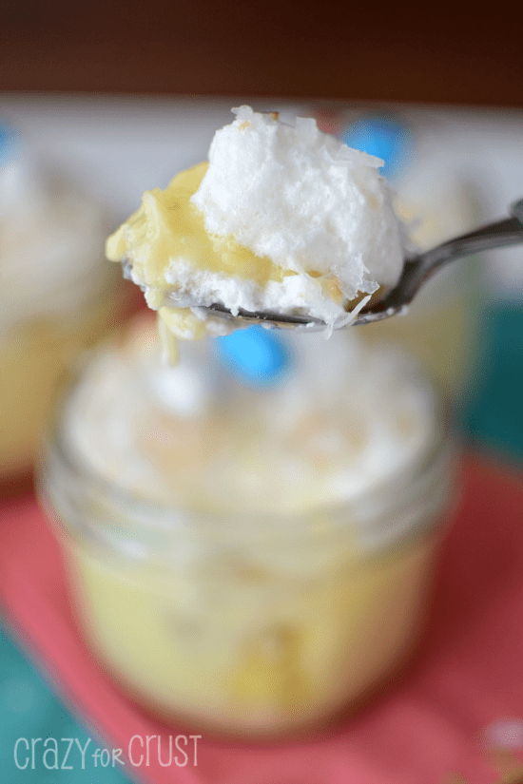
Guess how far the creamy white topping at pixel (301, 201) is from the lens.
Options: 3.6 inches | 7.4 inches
7.4 inches
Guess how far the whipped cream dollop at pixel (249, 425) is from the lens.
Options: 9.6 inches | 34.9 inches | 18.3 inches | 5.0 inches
9.6 inches
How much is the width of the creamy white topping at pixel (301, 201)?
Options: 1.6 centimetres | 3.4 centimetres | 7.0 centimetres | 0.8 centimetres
3.4 centimetres
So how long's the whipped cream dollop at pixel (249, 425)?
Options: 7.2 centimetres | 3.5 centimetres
7.2 centimetres
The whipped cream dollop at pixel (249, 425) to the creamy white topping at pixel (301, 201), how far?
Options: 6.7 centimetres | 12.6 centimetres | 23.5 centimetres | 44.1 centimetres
6.7 centimetres
